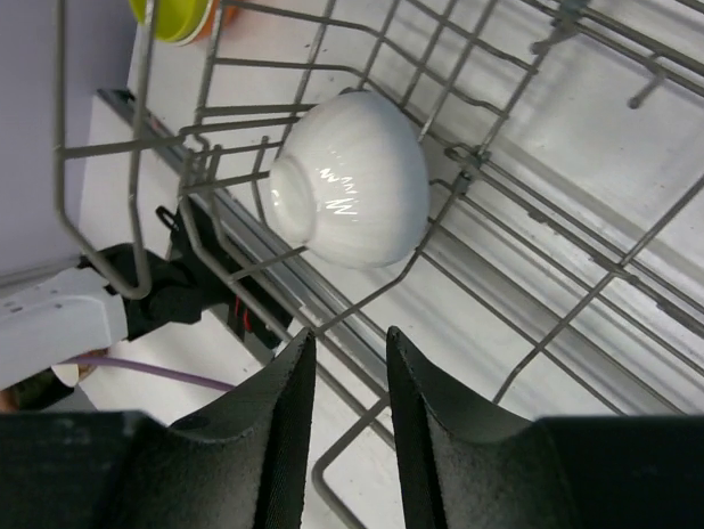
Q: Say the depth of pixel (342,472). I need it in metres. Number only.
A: 0.504
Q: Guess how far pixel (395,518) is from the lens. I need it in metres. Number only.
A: 0.473
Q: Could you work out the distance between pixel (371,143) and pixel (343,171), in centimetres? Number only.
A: 2.3
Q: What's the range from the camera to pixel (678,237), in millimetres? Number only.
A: 261
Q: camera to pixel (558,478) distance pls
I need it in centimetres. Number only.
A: 3.4
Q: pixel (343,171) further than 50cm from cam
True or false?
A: false
